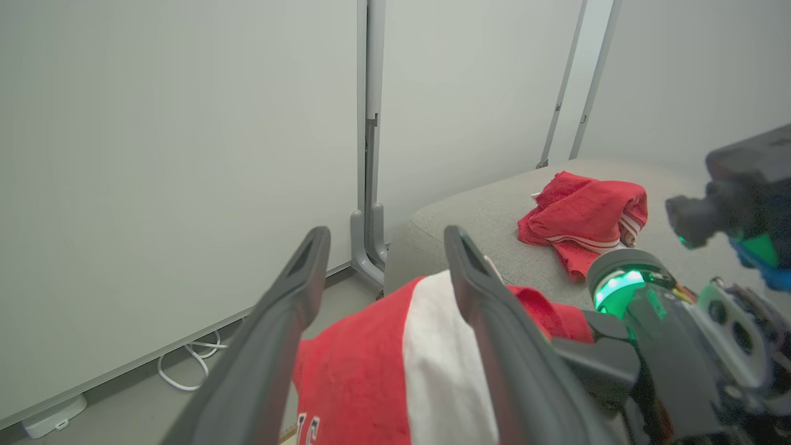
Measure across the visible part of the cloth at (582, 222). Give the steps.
Real size ≈ 13.4 cm
Opposite edges: (558, 254), (616, 181)
Size in the image = √((616 - 558)² + (254 - 181)²) = 93 px
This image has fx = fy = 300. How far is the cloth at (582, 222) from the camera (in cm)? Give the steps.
Distance = focal length × real size / size in the image = 300 × 13.4 / 93 = 43.2 cm
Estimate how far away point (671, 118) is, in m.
1.077
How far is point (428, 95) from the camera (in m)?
0.869
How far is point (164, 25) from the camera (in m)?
0.440
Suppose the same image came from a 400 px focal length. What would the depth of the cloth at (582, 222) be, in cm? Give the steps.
Distance = focal length × real size / size in the image = 400 × 13.4 / 93 = 57.6 cm
